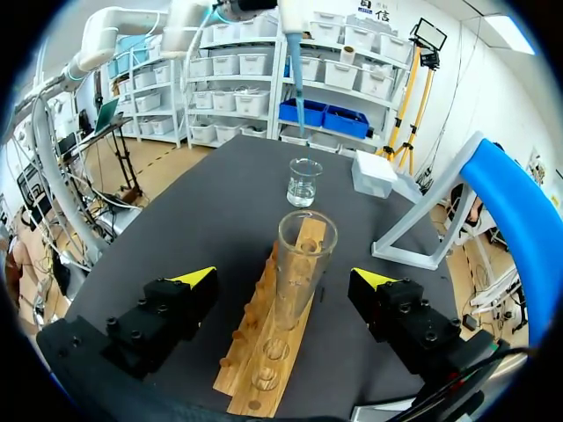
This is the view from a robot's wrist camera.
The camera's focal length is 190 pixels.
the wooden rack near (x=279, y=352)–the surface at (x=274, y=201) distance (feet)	0.9
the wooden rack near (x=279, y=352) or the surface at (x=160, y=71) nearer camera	wooden rack near (x=279, y=352)
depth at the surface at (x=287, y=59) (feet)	4.5
